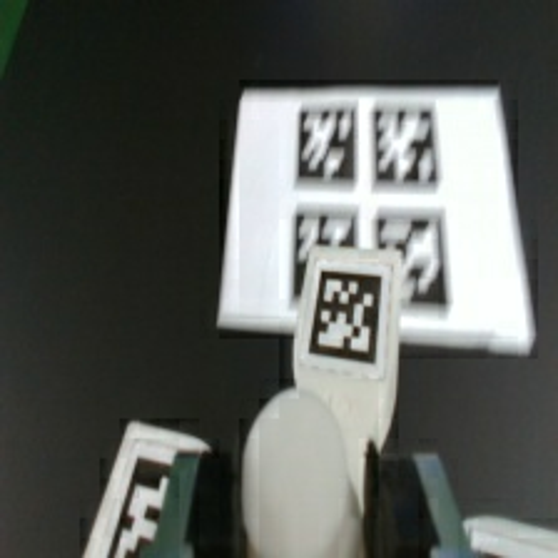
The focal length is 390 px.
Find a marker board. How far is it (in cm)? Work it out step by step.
Pixel: (374, 212)
Endpoints: (230, 196), (515, 220)
Size in the image = √((515 − 230)² + (220 − 196)²) = 286 px
Actual size ≈ 21.2 cm
Distance = focal length × actual size / size in the image = 390 × 21.2 / 286 = 28.9 cm
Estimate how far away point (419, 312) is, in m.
0.270
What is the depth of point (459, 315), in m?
0.267
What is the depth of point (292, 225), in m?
0.303
